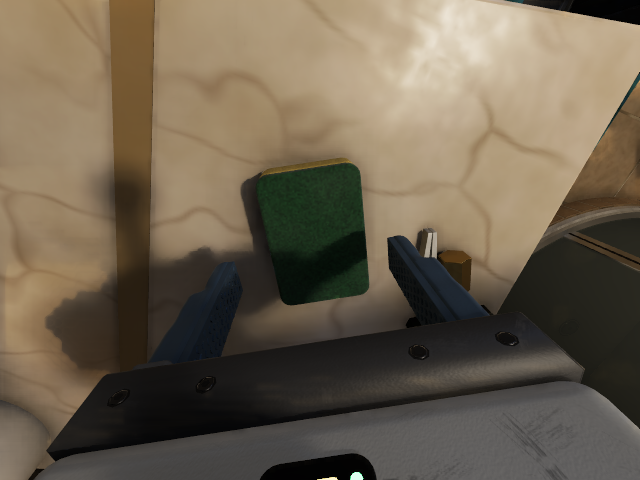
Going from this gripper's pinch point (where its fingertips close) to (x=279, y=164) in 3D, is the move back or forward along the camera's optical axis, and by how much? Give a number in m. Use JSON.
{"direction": "forward", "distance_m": 0.037}

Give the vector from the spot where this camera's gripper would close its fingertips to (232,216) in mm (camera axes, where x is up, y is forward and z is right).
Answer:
(31, 49, -61)

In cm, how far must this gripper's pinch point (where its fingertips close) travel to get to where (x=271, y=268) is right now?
7.7

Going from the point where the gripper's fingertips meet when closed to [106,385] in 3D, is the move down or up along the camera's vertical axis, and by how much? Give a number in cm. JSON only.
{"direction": "down", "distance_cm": 2.2}

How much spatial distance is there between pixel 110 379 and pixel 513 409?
0.298 feet

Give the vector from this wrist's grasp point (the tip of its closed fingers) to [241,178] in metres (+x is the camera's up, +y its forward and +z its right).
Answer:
(0.057, 0.039, -0.051)

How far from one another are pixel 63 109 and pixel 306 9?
16.3 cm

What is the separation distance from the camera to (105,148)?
0.631 ft

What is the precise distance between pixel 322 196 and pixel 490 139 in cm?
12.9

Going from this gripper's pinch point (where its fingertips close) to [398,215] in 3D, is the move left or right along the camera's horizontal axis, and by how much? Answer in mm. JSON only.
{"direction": "right", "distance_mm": 64}

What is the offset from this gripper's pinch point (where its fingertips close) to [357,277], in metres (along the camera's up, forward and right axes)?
(-0.013, 0.039, 0.030)

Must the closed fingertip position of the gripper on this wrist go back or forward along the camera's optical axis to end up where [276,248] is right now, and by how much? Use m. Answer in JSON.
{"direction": "forward", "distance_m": 0.026}

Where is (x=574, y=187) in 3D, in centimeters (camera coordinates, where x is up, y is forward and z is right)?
(19.3, 105.7, 93.5)

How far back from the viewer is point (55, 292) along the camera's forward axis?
0.23 meters

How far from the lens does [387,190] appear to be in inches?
8.35

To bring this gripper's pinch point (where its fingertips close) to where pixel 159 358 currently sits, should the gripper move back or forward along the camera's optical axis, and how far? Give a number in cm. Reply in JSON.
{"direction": "back", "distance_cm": 6.7}

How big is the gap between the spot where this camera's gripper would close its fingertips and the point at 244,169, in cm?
8.7

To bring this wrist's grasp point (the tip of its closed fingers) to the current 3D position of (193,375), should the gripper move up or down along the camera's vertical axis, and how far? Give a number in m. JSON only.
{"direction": "down", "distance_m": 0.019}

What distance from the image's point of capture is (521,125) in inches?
7.87

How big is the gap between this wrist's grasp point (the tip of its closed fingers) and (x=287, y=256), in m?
0.03
